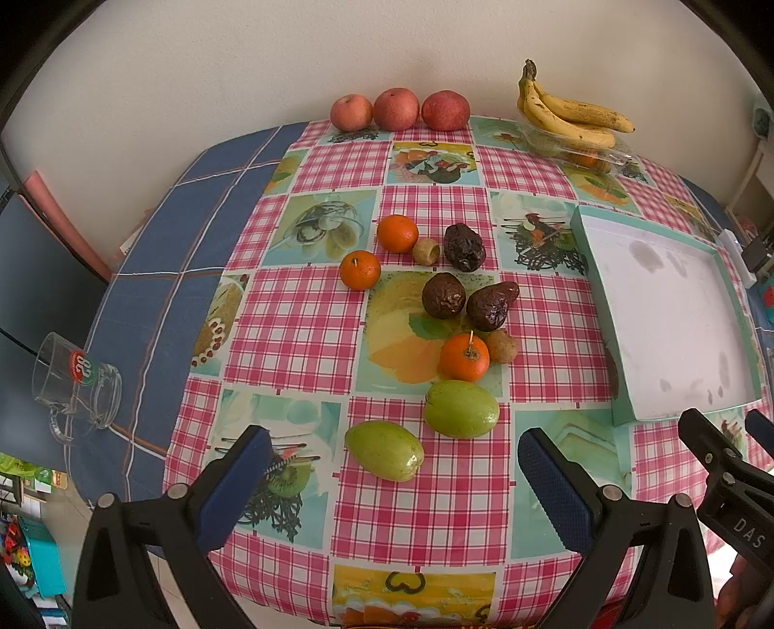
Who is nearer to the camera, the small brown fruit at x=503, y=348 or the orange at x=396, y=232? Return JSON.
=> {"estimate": "small brown fruit"}
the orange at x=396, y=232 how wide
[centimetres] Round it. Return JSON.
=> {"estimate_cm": 4}
